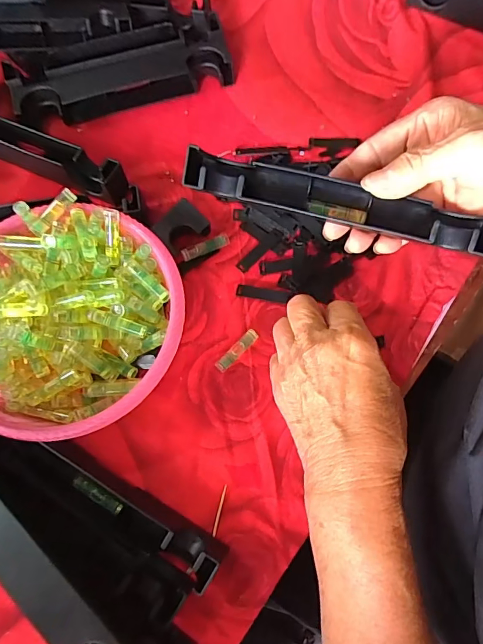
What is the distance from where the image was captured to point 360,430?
22.6cm

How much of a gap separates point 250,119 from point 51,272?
228mm

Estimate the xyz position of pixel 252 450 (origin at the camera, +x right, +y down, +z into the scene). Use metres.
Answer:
(0.009, 0.097, 0.304)

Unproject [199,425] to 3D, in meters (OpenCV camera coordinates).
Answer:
(-0.031, 0.081, 0.316)

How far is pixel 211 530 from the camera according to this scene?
0.937 ft

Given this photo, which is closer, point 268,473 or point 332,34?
point 268,473

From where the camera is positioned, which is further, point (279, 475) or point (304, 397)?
point (279, 475)

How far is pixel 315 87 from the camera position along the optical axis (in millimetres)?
427

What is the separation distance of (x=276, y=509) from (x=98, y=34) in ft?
1.455

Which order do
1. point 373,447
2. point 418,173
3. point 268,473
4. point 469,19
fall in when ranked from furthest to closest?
point 469,19
point 268,473
point 418,173
point 373,447

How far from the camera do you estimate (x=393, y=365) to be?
316 millimetres

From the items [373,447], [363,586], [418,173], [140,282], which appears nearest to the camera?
[363,586]

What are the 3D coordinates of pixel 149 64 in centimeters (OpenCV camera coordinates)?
(-8.0, -22.7, 41.9)

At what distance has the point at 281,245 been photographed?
36.5cm

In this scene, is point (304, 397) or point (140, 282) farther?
point (140, 282)

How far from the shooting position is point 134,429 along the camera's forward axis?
12.67 inches

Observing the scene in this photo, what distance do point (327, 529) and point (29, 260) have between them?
0.278 meters

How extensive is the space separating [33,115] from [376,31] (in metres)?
0.333

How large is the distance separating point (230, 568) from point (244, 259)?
0.239 m

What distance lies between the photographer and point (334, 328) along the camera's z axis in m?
0.269

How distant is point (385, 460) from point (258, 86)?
36.8cm

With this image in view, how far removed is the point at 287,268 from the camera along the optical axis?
0.359 m

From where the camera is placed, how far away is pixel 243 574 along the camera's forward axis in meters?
0.271
